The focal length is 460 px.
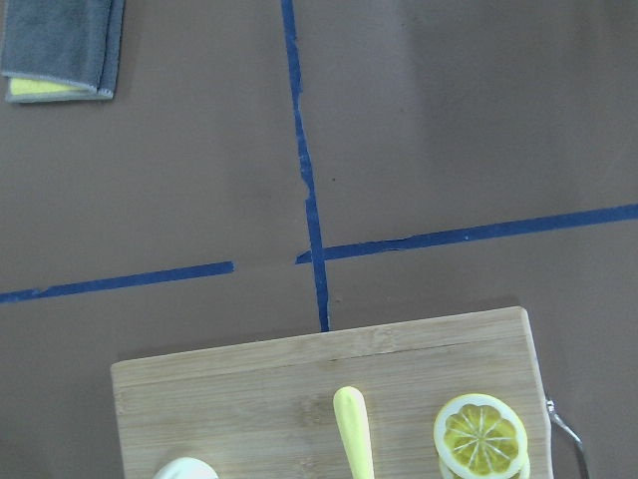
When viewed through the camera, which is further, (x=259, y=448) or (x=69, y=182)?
(x=69, y=182)

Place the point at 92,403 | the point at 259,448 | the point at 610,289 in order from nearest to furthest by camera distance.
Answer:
the point at 610,289, the point at 259,448, the point at 92,403

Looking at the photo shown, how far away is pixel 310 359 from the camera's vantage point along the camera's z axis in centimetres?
34.7

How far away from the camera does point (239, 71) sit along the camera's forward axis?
0.389 meters

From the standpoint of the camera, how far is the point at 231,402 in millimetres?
361

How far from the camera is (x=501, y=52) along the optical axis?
1.110 feet

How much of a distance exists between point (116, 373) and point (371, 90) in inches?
12.35

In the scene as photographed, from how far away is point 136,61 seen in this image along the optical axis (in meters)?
0.414

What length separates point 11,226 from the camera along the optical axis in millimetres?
441

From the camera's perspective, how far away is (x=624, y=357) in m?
0.312

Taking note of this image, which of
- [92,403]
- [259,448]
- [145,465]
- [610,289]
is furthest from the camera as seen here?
[92,403]

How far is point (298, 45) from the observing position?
37.7 centimetres

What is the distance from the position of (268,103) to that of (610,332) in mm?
306

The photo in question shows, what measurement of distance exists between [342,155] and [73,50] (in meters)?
0.266

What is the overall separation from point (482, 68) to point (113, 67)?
31.6 cm

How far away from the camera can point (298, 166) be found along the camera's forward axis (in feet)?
1.223

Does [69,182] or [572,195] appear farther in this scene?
[69,182]

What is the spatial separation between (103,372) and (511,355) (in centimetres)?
34.0

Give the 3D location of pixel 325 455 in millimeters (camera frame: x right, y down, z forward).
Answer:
(4, 161, 341)

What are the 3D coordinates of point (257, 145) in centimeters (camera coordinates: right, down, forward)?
(-5.2, -7.7, 38.2)

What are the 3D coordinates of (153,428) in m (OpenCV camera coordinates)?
(-0.137, 0.156, 0.377)

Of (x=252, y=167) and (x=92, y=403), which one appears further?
(x=92, y=403)

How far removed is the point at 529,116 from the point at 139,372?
14.36 inches
